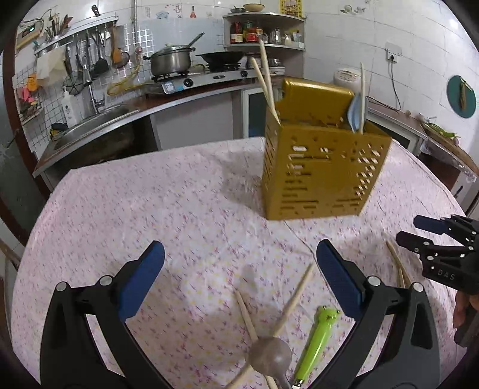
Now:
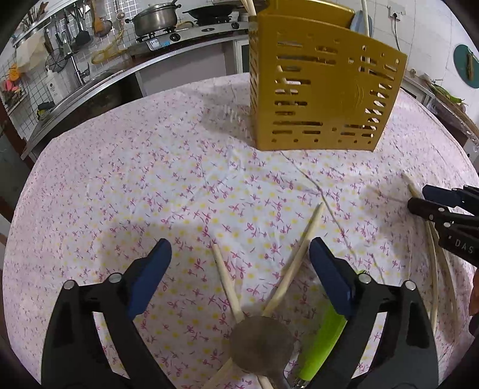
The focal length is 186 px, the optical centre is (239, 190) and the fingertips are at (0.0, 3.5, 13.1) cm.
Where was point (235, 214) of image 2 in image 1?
[251, 270]
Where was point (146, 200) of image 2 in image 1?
[182, 255]
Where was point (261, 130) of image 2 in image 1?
[271, 207]
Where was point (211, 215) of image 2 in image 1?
[234, 271]
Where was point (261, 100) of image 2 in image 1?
[274, 187]
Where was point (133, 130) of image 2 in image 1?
[161, 189]
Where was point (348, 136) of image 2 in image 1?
[338, 207]
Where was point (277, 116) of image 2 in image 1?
[284, 198]
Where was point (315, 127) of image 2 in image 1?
[312, 203]
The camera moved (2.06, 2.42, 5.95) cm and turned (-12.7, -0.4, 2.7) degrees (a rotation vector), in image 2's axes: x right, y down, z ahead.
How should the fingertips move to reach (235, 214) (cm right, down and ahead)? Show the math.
Match in image 1: (251, 270)
Lens distortion: too large to triangulate
Estimated depth ≈ 14.0 cm
Right of the camera = (x − centre x) × depth / focal length = (235 − 239) × 14.0 / 186 = -0.3 cm
Down from the camera = (y − centre y) × depth / focal length = (214 − 190) × 14.0 / 186 = 1.8 cm
From the fingertips = (right, down, depth) − fingertips = (-0.3, 1.8, 14.0) − (0.0, 3.5, 13.1) = (-0.3, -1.7, 0.9) cm
Would the fingertips close on that exact spot? maybe
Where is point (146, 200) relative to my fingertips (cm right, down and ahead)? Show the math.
Match in image 1: (182, 255)
Lens distortion: too large to triangulate
Estimated depth ≈ 15.0 cm
Right of the camera ≈ -8.2 cm
Down from the camera ≈ 0.9 cm
From the fingertips = (right, down, depth) − fingertips = (-8.2, 0.9, 15.0) − (0.0, 3.5, 13.1) = (-8.2, -2.6, 1.9) cm
Would the fingertips close on that exact spot? no
